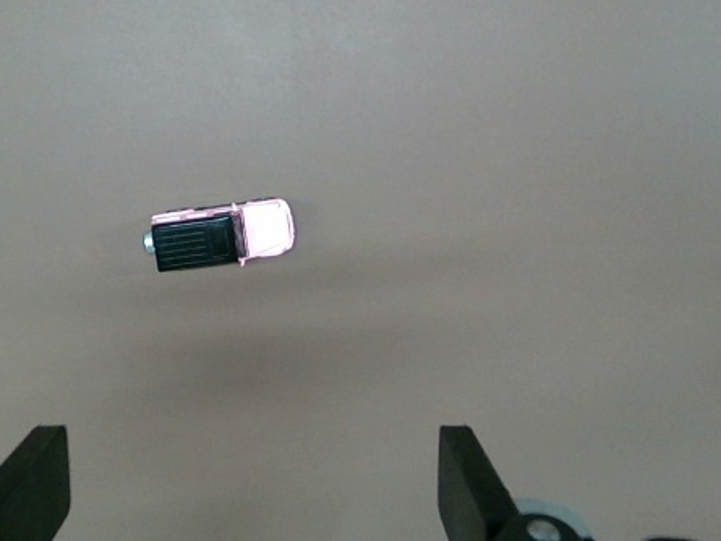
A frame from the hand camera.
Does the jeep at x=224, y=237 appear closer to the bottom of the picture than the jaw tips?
No.

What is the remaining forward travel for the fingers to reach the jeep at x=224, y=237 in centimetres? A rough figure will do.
Close to 38 cm.

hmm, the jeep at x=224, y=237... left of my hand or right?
Pretty sure it's left.

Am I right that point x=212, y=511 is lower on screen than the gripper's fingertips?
Yes.

